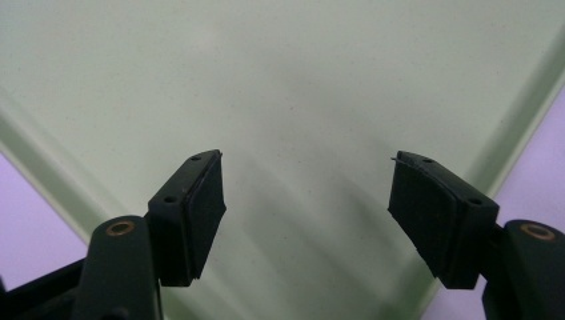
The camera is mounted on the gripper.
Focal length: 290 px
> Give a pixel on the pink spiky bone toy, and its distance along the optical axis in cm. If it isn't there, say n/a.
n/a
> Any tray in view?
yes
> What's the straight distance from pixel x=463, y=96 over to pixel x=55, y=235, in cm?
20.0
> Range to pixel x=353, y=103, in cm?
13.8
